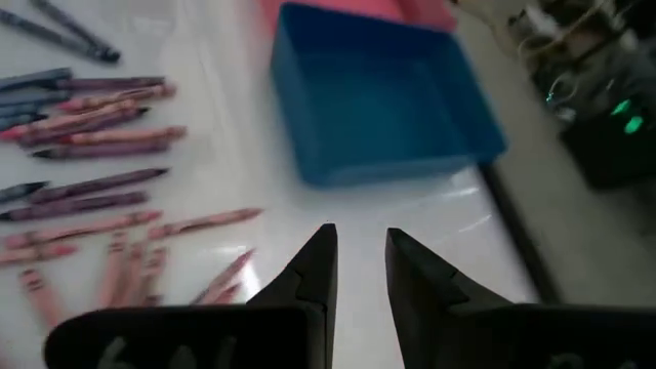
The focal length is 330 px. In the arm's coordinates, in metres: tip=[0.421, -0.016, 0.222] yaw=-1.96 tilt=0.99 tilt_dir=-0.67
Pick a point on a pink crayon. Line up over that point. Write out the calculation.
Pink crayon: pixel (238, 215)
Spot straight below the gripper: (249, 331)
Offset right in the picture: about -0.024 m
Offset up in the picture: about 0.093 m
Picture right, in the arm's axes = (cos(yaw), sin(yaw)) = (cos(-1.96), sin(-1.96)) = (-0.379, -0.925)
Picture up, in the arm's axes = (-sin(yaw), cos(yaw)) = (0.925, -0.379)
Move = offset right * picture right + offset up * picture up = -0.024 * (-0.379, -0.925) + 0.093 * (0.925, -0.379) = (0.095, -0.013) m
Target = tip + move = (0.421, -0.016) + (0.095, -0.013) = (0.516, -0.029) m
Length of the move = sqrt(0.095^2 + (-0.013)^2) = 0.096 m
Lined up before moving (within 0.02 m)? 0.096 >= 0.02, so no
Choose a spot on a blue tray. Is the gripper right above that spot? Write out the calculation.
Blue tray: pixel (391, 119)
Spot straight below the gripper: (249, 331)
Offset right in the picture: about 0.146 m
Offset up in the picture: about 0.264 m
Picture right, in the arm's axes = (cos(yaw), sin(yaw)) = (cos(-1.96), sin(-1.96)) = (-0.379, -0.925)
Picture up, in the arm's axes = (-sin(yaw), cos(yaw)) = (0.925, -0.379)
Move = offset right * picture right + offset up * picture up = 0.146 * (-0.379, -0.925) + 0.264 * (0.925, -0.379) = (0.189, -0.235) m
Target = tip + move = (0.421, -0.016) + (0.189, -0.235) = (0.610, -0.251) m
Length of the move = sqrt(0.189^2 + (-0.235)^2) = 0.302 m
Lined up (within 0.02 m)? 0.302 >= 0.02, so no
